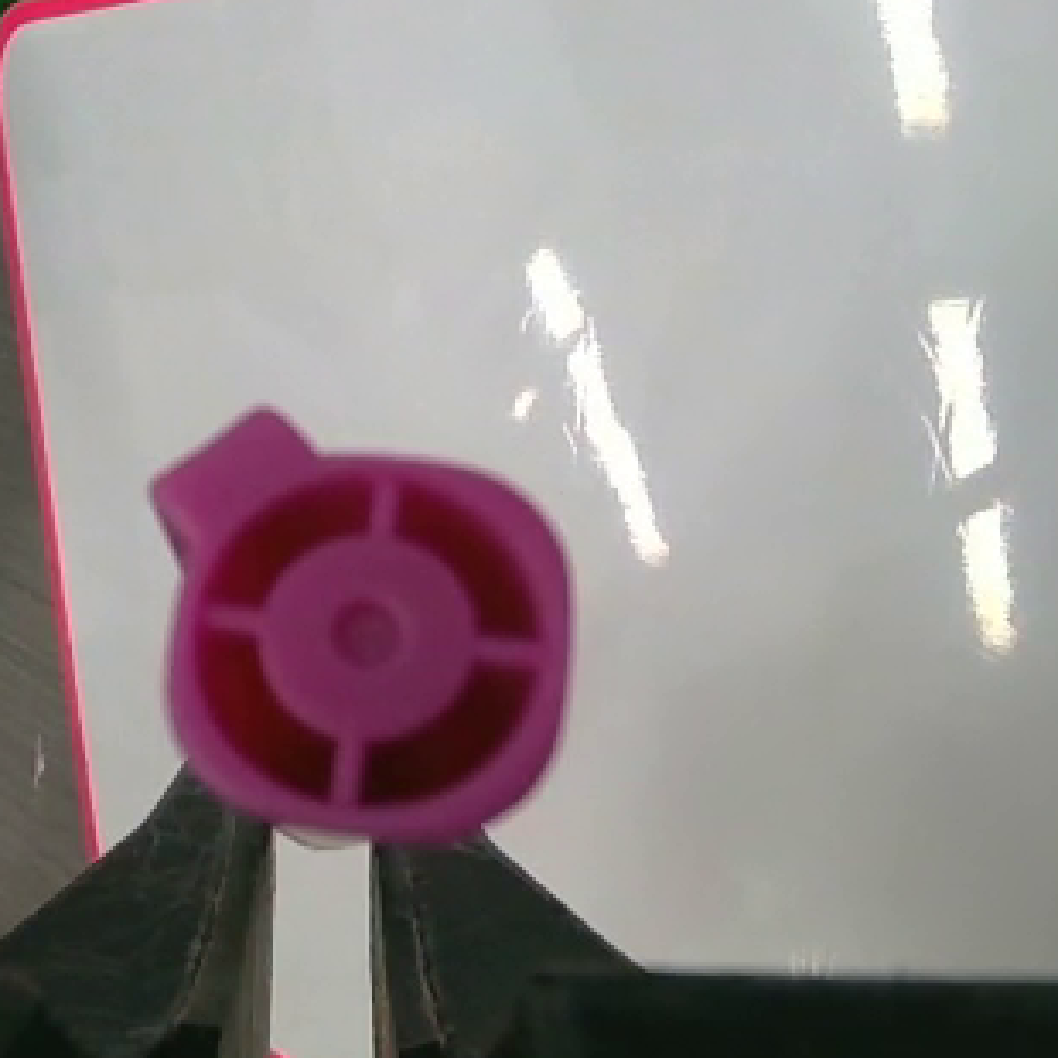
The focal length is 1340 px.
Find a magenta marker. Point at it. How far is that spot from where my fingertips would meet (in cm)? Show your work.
Where the fingertips would meet: pixel (324, 751), depth ~ 14.9 cm
Magenta marker: pixel (370, 639), depth ~ 7.2 cm
Ahead = object depth - fingertip depth = 7.2 - 14.9 = -7.7 cm
Right of the fingertips ~ 0.4 cm
Down from the fingertips ~ -1.5 cm
Straight-line distance = sqrt(ahead**2 + right**2 + down**2) = sqrt((-7.7)**2 + 0.4**2 + (-1.5)**2) = 7.9 cm
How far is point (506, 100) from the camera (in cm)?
25.1
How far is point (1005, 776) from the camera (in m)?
0.209
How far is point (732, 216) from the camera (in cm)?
22.2
